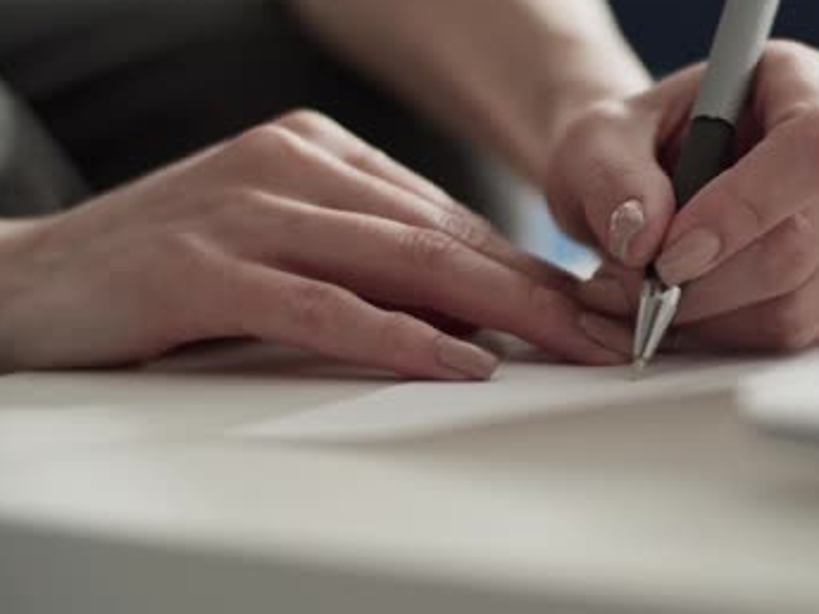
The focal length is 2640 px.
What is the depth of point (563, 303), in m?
0.598
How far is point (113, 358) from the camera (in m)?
0.578
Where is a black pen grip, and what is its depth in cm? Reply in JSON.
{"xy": [703, 158], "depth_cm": 59.9}
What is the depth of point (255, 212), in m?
0.594
